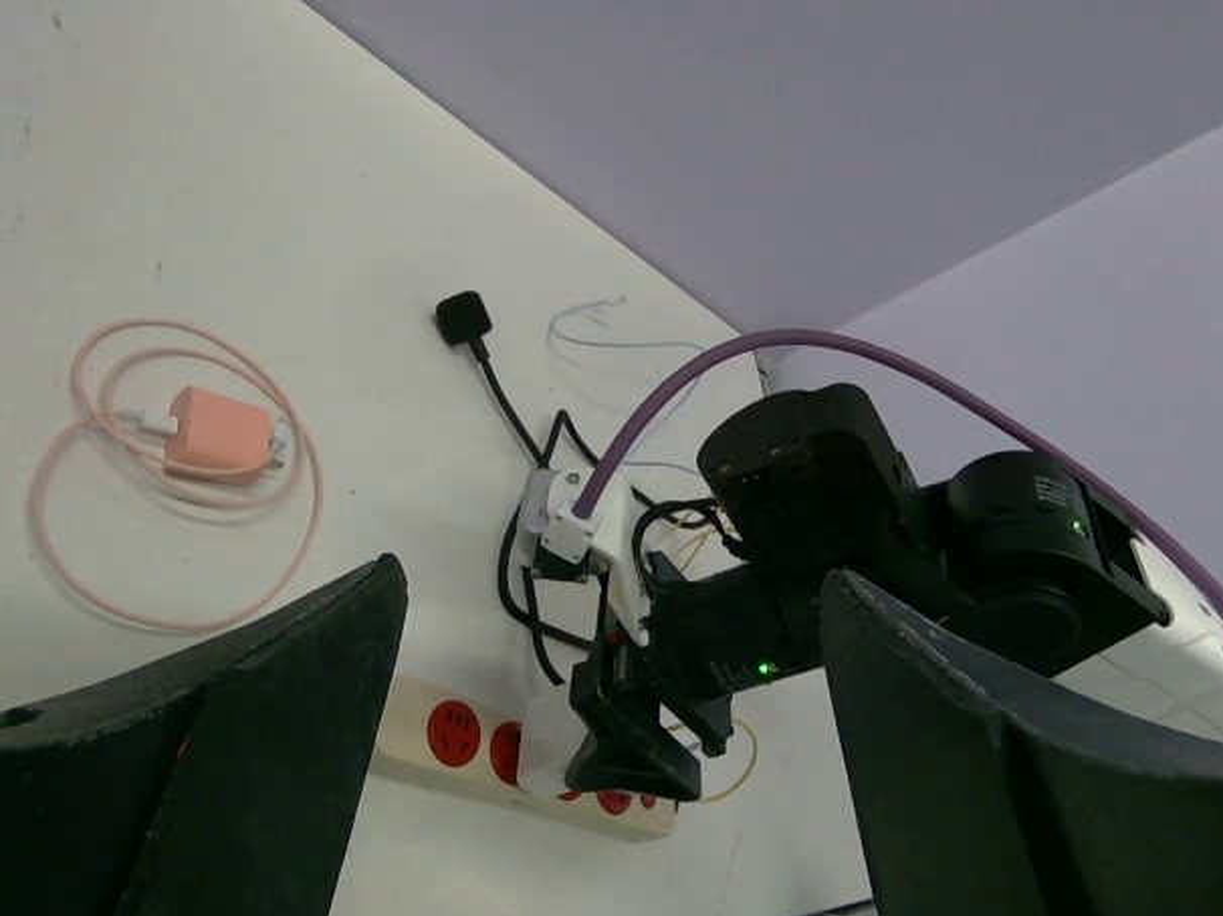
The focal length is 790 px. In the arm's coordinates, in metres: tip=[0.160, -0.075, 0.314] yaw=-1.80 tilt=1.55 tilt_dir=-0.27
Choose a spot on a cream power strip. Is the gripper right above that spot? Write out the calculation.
Cream power strip: at (440, 741)
Going straight down, the gripper lands at: (18, 828)
Gap right in the image ≈ 0.166 m
Gap up in the image ≈ 0.074 m
Image right, in the arm's axes = (cos(yaw), sin(yaw)) = (cos(-1.80), sin(-1.80)) = (-0.227, -0.974)
Image up, in the arm's axes = (-sin(yaw), cos(yaw)) = (0.974, -0.227)
Move = gap right · image right + gap up · image up = 0.166 · (-0.227, -0.974) + 0.074 · (0.974, -0.227) = (0.034, -0.178) m
Goal = tip + move = (0.160, -0.075) + (0.034, -0.178) = (0.194, -0.253) m
Distance to move = √(0.034² + (-0.178)²) = 0.181 m
Lined up (within 0.02 m)? 0.181 ≥ 0.02, so no
